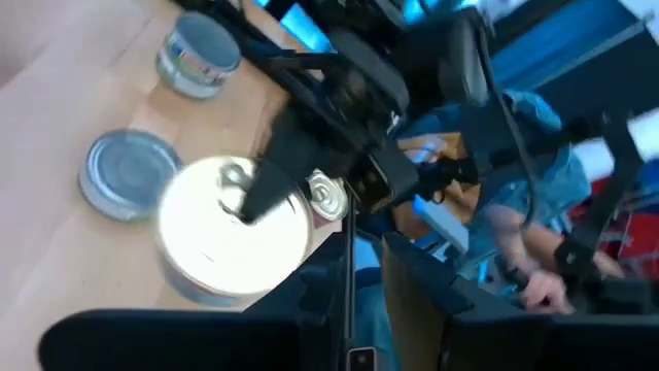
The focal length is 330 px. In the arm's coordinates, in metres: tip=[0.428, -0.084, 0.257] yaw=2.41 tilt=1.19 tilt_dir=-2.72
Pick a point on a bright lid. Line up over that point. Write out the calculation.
Bright lid: pixel (206, 247)
Spot straight below the gripper: (114, 358)
Gap right in the image ≈ -0.012 m (as if seen from straight overhead; perspective puts the point's pixel right of the landing spot)
Gap up in the image ≈ 0.032 m
Image right, in the arm's axes = (cos(yaw), sin(yaw)) = (cos(2.41), sin(2.41)) = (-0.744, 0.668)
Image up, in the arm's axes = (-sin(yaw), cos(yaw)) = (-0.668, -0.744)
Move = gap right × image right + gap up × image up = -0.012 × (-0.744, 0.668) + 0.032 × (-0.668, -0.744) = (-0.012, -0.032) m
Target = tip + move = (0.428, -0.084) + (-0.012, -0.032) = (0.416, -0.116) m
Distance to move = √((-0.012)² + (-0.032)²) = 0.034 m
Already lined up (within 0.02 m)? 0.034 ≥ 0.02, so no
